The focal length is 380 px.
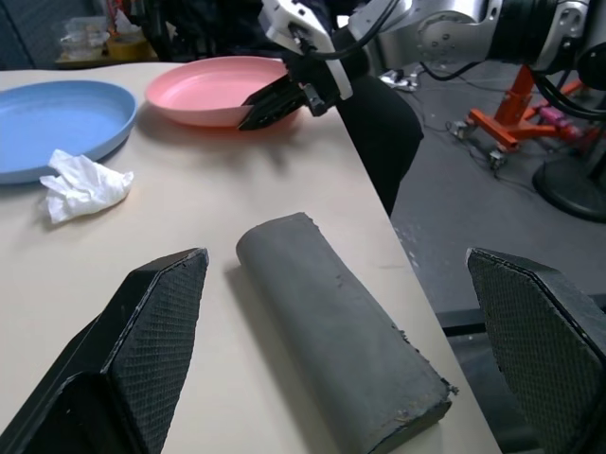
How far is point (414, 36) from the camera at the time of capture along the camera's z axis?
1.069ft

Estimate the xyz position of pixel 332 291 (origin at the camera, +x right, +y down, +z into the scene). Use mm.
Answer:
(18, 37, 219)

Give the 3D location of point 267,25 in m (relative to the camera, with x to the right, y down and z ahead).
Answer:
(-0.029, -0.176, 0.321)

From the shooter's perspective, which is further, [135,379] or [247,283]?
[247,283]

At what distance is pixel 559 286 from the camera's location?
7.2 centimetres

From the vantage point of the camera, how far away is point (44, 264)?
0.28 metres

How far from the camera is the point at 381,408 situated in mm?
170

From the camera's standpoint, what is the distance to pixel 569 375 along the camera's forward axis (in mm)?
63

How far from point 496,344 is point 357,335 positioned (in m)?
0.11

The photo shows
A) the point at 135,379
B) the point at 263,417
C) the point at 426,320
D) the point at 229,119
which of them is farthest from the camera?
the point at 229,119

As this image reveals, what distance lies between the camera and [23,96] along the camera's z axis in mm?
442

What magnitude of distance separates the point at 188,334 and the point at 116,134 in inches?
13.66

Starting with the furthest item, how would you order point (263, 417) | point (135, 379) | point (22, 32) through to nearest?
point (22, 32), point (263, 417), point (135, 379)

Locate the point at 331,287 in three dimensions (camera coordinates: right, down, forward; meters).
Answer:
(0.018, 0.034, 0.221)

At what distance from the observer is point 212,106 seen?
449 mm

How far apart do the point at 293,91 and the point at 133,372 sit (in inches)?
14.06

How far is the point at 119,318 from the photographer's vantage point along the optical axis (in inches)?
2.53

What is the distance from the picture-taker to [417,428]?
180mm

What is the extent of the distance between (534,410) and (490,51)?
337 millimetres

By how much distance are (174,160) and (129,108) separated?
0.11 metres

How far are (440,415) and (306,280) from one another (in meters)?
0.10

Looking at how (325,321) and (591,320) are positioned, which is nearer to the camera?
(591,320)
